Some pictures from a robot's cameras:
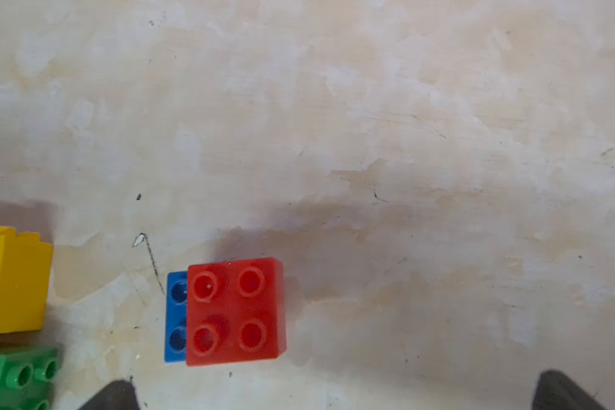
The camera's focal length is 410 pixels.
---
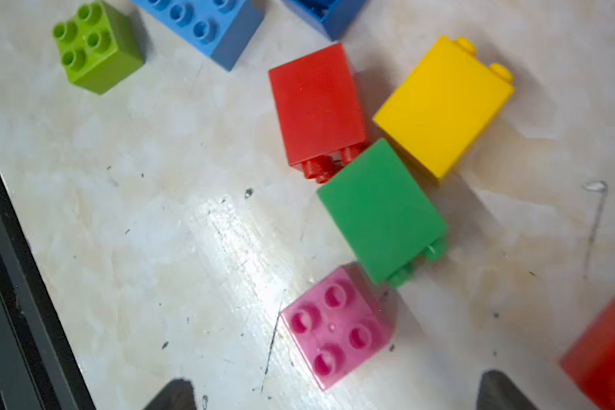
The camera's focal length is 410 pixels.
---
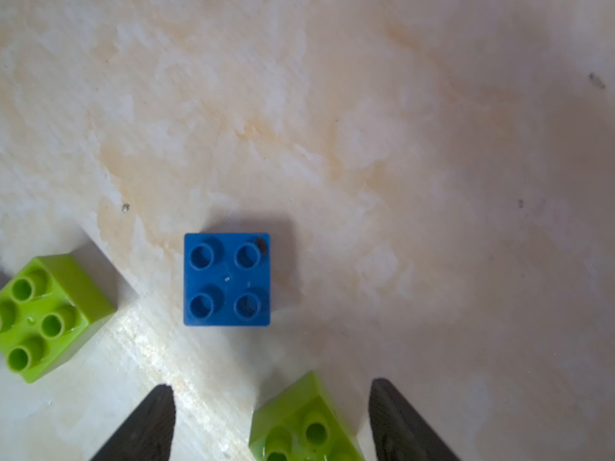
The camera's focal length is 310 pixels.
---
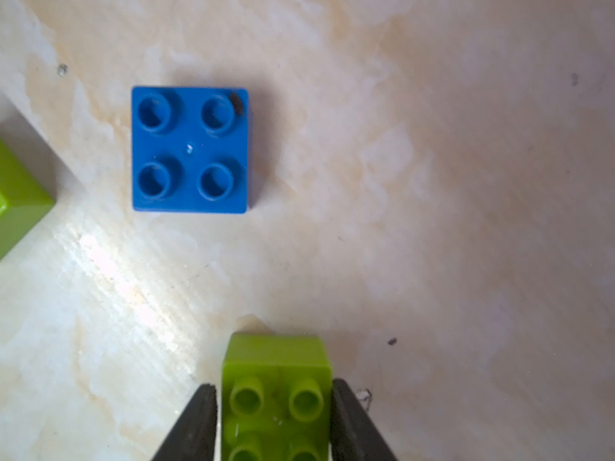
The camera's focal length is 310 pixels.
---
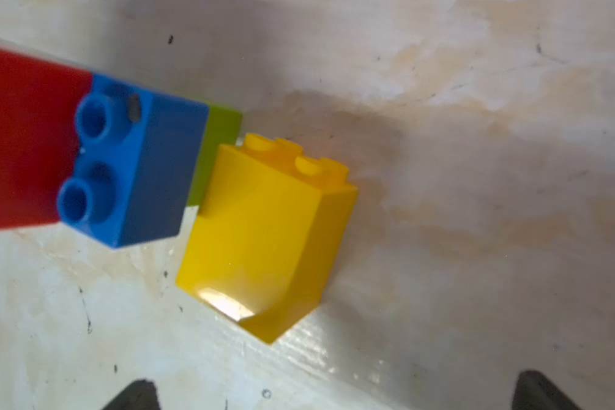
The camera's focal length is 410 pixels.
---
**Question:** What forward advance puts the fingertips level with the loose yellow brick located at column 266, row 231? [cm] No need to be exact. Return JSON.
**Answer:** {"estimate_cm": 2}

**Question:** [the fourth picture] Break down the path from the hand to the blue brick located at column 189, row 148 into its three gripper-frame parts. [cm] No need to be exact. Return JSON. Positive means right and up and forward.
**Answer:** {"right_cm": -2, "up_cm": 7, "forward_cm": 2}

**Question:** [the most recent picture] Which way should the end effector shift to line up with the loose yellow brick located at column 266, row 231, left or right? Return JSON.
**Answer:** {"estimate": "left"}

